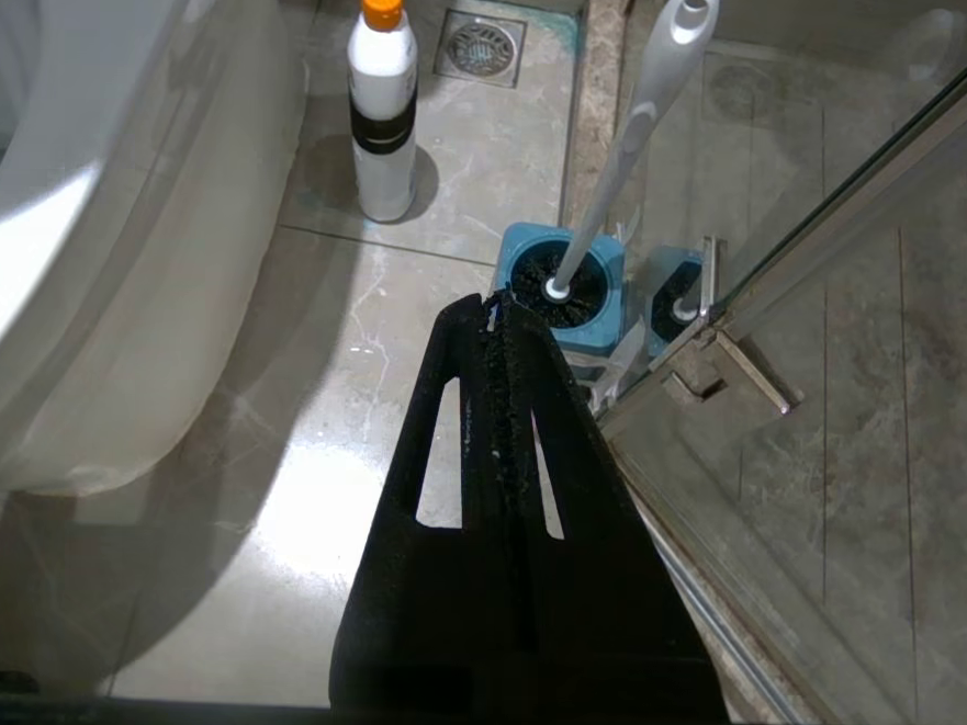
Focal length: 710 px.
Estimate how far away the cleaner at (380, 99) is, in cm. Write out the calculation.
Actual span ≈ 5.6 cm
Edge pixels: (350, 99), (415, 99)
Apparent span = 415 - 350 = 65 px
Distance from the camera = focal length × actual span / apparent span = 710 × 5.6 / 65 = 61.2 cm
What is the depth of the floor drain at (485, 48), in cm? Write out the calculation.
Actual span ≈ 9.6 cm
Edge pixels: (441, 41), (519, 55)
Apparent span = √((519 - 441)² + (55 - 41)²) = 79 px
Distance from the camera = focal length × actual span / apparent span = 710 × 9.6 / 79 = 86.3 cm
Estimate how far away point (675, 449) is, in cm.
58.0
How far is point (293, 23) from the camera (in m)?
0.86
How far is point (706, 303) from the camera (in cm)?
39.6
